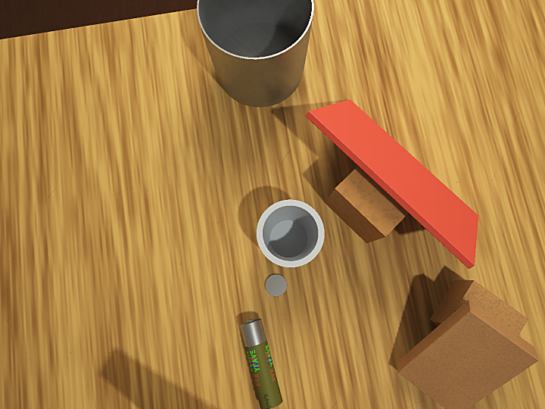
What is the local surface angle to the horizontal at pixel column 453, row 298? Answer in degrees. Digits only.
90

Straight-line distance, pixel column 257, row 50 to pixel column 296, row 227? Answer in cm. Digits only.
17

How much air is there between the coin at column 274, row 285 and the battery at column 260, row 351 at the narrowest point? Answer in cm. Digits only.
2

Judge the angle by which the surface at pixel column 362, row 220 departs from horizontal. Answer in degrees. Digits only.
90

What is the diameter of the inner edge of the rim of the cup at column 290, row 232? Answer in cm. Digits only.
4

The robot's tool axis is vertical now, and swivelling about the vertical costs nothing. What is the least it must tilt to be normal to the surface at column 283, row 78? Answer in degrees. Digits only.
89

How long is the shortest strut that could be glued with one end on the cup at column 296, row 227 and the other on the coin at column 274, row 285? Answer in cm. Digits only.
1

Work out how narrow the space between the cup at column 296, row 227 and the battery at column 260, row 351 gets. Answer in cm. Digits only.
5

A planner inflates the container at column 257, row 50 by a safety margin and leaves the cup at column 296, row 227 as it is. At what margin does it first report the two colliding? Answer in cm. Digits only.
10

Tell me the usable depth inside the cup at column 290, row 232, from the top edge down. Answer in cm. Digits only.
5

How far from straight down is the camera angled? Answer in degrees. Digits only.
11

